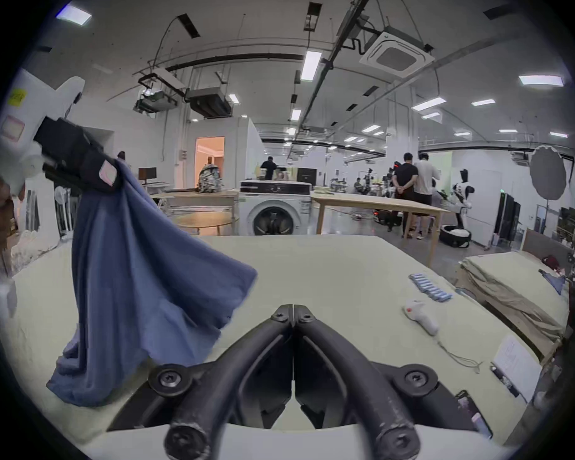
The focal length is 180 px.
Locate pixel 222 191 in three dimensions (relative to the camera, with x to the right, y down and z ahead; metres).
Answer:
(-0.631, -0.370, 1.632)

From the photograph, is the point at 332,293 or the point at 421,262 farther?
the point at 421,262

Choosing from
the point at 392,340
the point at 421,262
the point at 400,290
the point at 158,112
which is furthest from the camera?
the point at 158,112

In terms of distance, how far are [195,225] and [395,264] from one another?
163.3 cm

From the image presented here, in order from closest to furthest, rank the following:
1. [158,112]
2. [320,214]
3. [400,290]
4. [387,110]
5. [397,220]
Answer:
[400,290]
[320,214]
[397,220]
[158,112]
[387,110]

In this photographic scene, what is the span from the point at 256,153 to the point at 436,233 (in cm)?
761.9

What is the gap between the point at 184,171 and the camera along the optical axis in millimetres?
5624

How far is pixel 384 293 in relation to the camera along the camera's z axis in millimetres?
487

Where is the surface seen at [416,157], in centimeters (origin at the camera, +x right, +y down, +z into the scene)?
(487.3, -273.6, 518.8)

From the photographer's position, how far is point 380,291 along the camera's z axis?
496mm

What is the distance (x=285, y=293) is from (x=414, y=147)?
738.3cm

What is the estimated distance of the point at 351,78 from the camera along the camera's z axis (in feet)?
16.327

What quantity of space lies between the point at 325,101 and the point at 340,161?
339.0cm

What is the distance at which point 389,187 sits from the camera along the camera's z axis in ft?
12.806

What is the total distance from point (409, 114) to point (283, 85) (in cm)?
540.1

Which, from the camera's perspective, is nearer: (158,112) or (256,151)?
(158,112)

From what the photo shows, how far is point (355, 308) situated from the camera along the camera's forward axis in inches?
16.87

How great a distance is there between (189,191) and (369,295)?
187.7cm

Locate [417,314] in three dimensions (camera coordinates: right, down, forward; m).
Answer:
(0.338, 0.223, 0.348)

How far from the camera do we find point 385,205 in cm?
150.3

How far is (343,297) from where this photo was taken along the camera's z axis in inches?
18.77

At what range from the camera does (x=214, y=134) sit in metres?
5.536

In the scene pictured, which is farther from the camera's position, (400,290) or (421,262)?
(421,262)
